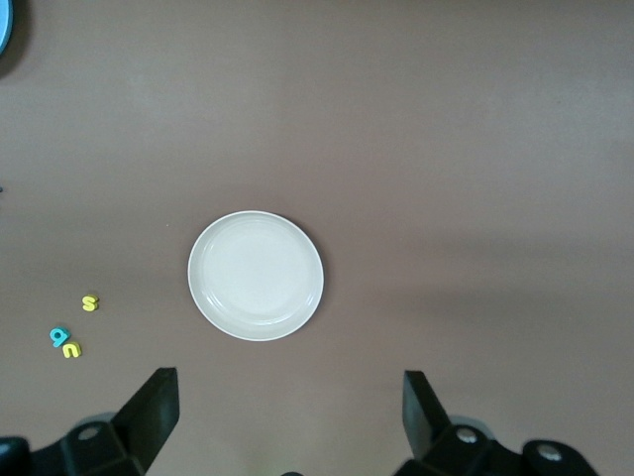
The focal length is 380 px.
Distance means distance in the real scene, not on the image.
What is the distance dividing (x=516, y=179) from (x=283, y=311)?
0.389 metres

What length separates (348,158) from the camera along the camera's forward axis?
1.769ft

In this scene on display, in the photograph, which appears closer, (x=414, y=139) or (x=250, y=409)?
(x=414, y=139)

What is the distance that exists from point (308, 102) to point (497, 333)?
0.446m

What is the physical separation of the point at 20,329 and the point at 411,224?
2.134ft

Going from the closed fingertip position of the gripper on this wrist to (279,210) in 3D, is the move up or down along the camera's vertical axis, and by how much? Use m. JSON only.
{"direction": "up", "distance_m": 0.102}

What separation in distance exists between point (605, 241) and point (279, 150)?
0.488 m

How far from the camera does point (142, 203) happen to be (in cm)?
56.6

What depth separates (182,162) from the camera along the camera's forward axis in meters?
0.550

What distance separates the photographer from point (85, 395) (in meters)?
0.646

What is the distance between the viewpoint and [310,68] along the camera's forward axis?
51.5cm

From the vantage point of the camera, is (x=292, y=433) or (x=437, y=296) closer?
(x=437, y=296)

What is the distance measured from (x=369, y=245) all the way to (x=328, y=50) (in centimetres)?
27.5

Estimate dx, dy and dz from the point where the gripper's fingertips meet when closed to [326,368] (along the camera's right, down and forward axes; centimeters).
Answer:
(2.2, 14.7, 45.1)

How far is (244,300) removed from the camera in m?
0.590

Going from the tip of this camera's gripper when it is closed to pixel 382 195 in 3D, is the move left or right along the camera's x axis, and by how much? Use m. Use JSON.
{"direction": "right", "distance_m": 0.101}

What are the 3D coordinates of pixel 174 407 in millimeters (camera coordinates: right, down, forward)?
(-56, 65, 147)

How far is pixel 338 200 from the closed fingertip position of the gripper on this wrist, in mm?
408

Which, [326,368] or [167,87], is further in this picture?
[326,368]

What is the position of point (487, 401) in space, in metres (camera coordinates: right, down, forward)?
(0.272, 0.261, 0.615)

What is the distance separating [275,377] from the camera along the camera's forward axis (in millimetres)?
622

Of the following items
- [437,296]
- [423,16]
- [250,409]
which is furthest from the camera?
[250,409]

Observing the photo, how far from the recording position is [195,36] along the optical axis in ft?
1.677

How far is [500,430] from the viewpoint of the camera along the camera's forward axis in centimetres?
62.6

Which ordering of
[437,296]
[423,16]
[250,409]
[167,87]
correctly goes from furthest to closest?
1. [250,409]
2. [437,296]
3. [167,87]
4. [423,16]

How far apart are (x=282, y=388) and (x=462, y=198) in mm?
408

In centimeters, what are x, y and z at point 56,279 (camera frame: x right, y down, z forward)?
(-41.5, 6.2, 60.0)
